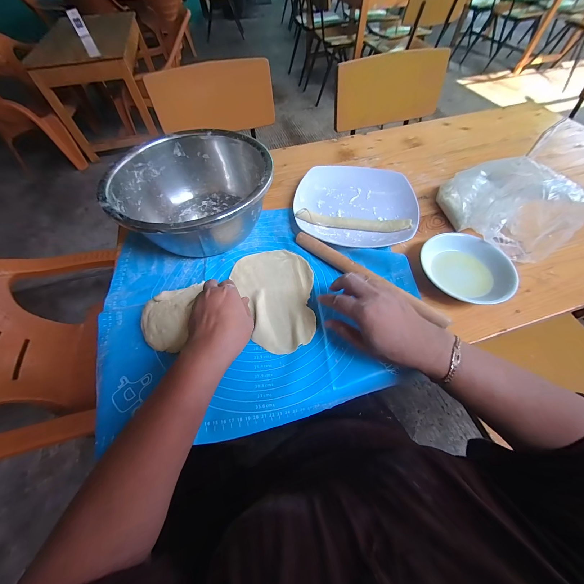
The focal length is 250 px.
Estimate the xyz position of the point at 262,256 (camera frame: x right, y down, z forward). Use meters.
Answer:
(-0.052, -0.062, 0.435)

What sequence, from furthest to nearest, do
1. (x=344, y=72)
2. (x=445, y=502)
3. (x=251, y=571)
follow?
(x=344, y=72)
(x=445, y=502)
(x=251, y=571)

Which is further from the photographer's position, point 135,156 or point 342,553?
point 135,156

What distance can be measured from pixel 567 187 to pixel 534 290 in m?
0.152

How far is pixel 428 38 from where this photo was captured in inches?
72.75

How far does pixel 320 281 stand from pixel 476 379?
234 mm

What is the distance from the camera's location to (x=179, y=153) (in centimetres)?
48.0

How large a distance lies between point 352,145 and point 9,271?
1.038 meters

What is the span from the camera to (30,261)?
77.8cm

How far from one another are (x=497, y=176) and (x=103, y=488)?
0.639 metres

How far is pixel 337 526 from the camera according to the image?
21.8 centimetres

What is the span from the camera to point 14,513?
774mm

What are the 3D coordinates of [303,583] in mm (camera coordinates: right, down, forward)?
(8, 217, 183)

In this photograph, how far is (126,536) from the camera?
200 mm

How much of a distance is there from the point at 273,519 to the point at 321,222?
41.7 centimetres

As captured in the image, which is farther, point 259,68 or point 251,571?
point 259,68

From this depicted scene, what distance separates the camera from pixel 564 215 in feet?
1.273

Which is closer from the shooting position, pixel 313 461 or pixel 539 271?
pixel 313 461

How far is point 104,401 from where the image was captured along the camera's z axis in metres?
0.316

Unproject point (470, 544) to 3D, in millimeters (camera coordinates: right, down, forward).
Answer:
(133, 188, 184)

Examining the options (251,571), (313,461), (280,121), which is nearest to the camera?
(251,571)

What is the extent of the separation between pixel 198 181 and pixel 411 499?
606 mm

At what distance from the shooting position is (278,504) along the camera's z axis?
0.247 metres
